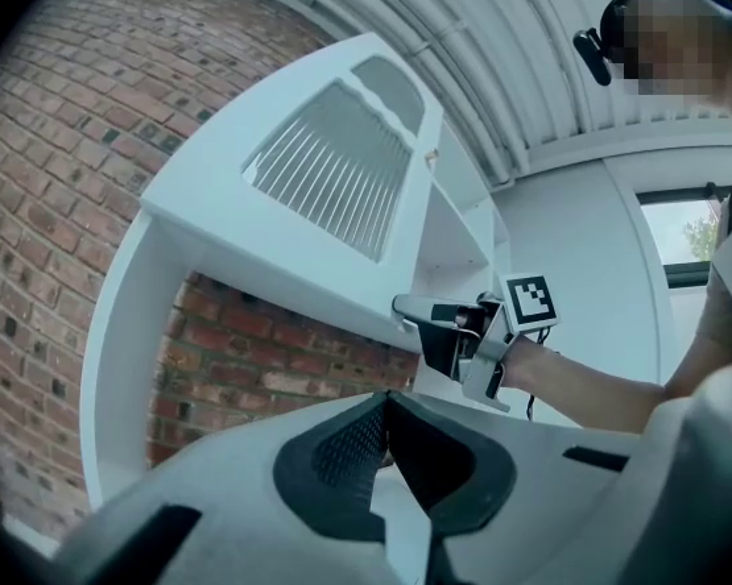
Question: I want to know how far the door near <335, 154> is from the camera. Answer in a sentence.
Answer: From where the picture was taken, the door near <335, 154> is about 21.9 centimetres away.

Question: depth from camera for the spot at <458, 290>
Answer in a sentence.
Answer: The z-distance from the camera to the spot at <458, 290> is 63.4 centimetres.

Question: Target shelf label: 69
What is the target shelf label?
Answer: The target shelf label is 69.

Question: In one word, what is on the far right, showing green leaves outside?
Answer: Window

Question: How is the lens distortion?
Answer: Strong, fisheye-like curving

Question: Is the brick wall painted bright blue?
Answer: No, the brick wall is reddish-brown.

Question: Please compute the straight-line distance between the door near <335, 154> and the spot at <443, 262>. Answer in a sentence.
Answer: The door near <335, 154> and the spot at <443, 262> are 54.8 centimetres apart.

